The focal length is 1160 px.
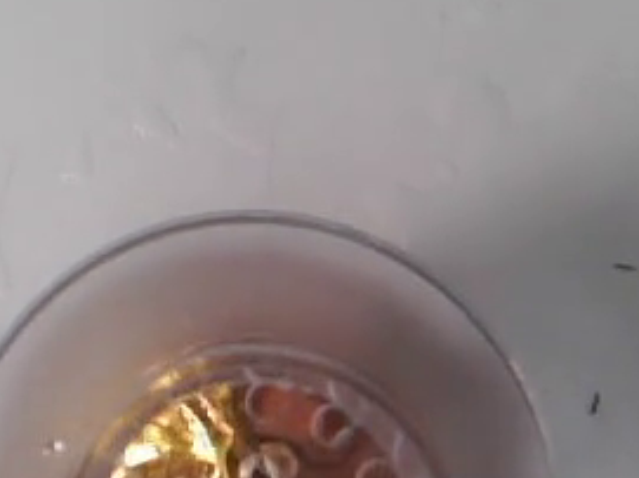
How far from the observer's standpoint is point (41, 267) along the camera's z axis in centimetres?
28.5

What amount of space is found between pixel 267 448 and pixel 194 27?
20.2cm

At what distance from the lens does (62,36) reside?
0.293 meters

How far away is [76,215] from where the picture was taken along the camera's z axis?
0.942 feet

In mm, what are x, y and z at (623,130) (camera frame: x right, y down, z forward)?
(76, -27, 297)

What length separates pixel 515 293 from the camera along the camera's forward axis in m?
0.290

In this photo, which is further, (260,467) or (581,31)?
(581,31)

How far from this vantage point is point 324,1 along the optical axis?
0.298m

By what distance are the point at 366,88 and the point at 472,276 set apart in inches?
2.14

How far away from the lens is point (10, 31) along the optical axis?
293mm

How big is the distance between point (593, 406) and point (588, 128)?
0.069 metres

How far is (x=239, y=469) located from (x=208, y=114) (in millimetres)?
192

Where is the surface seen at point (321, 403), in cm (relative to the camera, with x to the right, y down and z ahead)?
(0.0, 1.6, 11.0)

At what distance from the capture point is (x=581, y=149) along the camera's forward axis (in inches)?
11.65

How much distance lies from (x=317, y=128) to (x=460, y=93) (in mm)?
37

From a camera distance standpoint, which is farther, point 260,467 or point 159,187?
point 159,187

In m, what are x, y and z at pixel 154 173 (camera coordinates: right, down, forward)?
(-0.042, -0.017, 0.289)

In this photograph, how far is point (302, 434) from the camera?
11.0cm

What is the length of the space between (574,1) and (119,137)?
12.0cm

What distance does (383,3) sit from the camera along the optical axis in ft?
0.979

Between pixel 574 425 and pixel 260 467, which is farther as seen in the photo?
pixel 574 425
